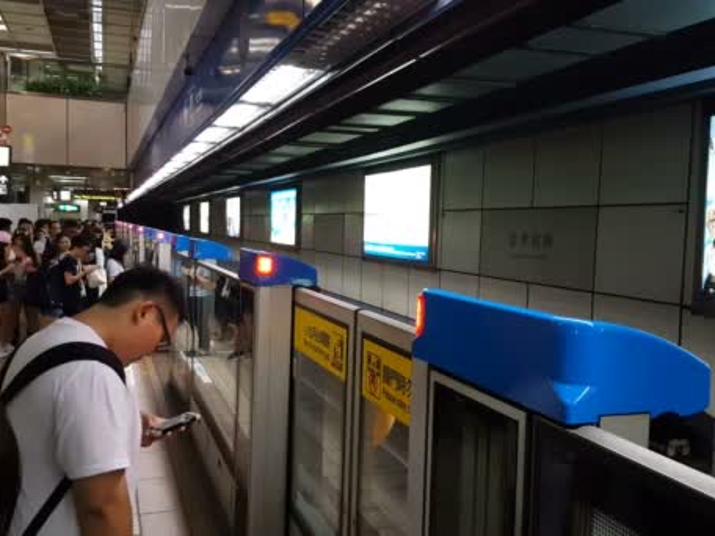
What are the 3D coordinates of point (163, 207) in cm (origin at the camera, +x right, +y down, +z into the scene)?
(-800, -249, 2813)

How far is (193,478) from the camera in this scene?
14.8ft

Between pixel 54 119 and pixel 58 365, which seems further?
pixel 54 119

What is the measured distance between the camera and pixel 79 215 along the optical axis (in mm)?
35861

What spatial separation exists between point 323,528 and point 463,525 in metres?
1.38

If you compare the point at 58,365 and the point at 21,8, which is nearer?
the point at 58,365

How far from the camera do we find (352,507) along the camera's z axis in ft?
7.56

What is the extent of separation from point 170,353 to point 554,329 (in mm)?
6771

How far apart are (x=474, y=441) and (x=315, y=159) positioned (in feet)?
24.7

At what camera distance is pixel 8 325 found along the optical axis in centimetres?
843

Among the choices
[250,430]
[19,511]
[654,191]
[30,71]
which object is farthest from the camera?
[30,71]

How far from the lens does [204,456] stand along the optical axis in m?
4.59

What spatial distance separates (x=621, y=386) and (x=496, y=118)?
4189mm

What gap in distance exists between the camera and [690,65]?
3.41 meters

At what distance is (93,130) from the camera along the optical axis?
19590 millimetres

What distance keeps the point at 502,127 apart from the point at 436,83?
56.4 inches

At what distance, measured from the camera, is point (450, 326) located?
140 centimetres

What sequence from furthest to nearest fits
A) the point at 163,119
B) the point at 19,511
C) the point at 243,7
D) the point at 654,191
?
the point at 163,119 > the point at 243,7 > the point at 654,191 > the point at 19,511

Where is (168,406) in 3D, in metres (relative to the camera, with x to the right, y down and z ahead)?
(-1.76, 1.29, 6.35)

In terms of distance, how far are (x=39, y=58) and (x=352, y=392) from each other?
23.2 metres

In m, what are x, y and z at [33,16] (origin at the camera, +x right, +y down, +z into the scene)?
(-7.63, -5.94, 16.09)

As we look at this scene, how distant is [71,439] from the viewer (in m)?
1.46

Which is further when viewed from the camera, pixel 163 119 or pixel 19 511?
pixel 163 119
